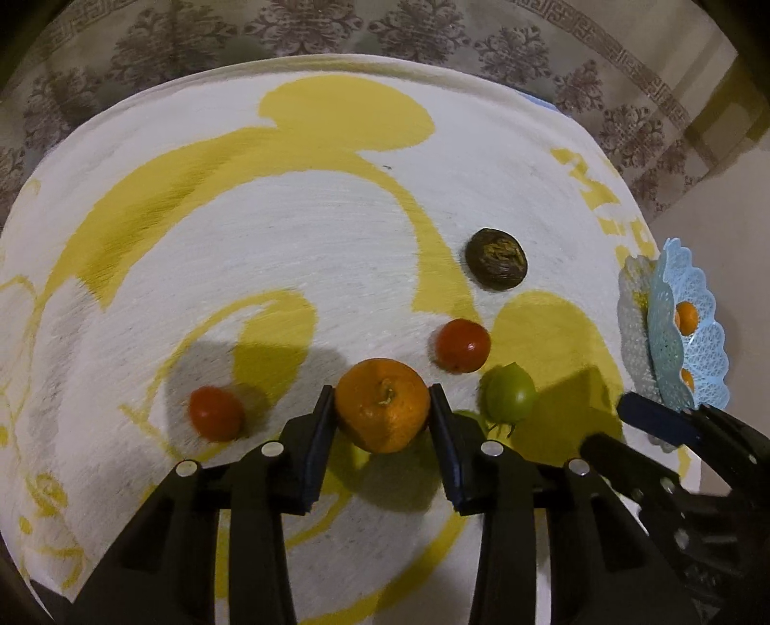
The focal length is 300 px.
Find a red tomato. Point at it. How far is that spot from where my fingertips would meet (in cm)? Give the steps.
Where the fingertips would meet: at (381, 393), depth: about 13.1 cm
Red tomato: at (463, 345), depth: about 13.8 cm
Forward = object depth - fingertip depth = 13.8 - 13.1 = 0.7 cm
Right of the fingertips: about 3.9 cm
Down from the fingertips: about -2.1 cm
Distance = sqrt(forward^2 + right^2 + down^2) = sqrt(0.7^2 + 3.9^2 + (-2.1)^2) = 4.5 cm
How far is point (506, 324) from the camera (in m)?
0.171
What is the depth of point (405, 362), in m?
0.151
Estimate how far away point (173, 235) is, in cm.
13.9
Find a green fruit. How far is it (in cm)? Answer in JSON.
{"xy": [510, 394], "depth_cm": 13.5}
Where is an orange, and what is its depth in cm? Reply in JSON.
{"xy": [383, 406], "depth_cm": 9.9}
